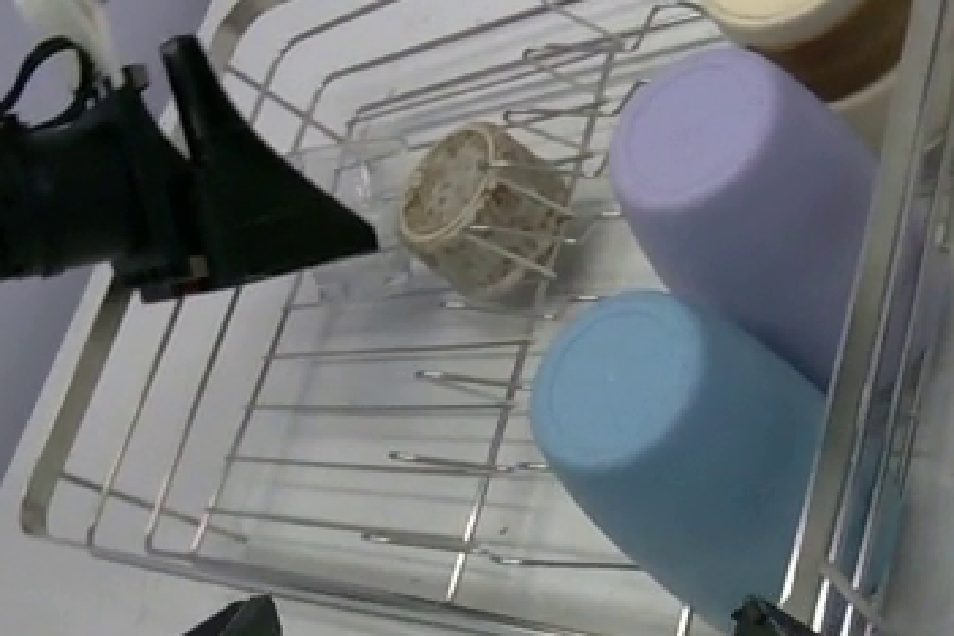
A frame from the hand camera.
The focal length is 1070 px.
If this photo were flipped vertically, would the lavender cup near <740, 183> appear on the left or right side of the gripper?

right

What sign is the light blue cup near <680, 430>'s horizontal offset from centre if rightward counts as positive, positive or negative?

positive

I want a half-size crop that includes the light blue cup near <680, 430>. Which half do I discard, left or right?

left

